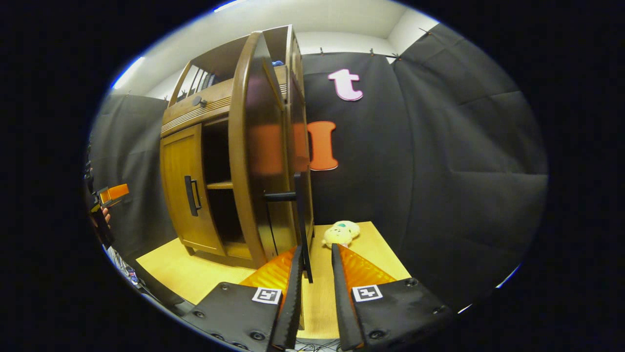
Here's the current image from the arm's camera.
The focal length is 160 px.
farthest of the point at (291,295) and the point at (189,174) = point at (189,174)
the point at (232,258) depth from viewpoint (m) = 0.56
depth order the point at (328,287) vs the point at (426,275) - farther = point at (426,275)
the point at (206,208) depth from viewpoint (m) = 0.42
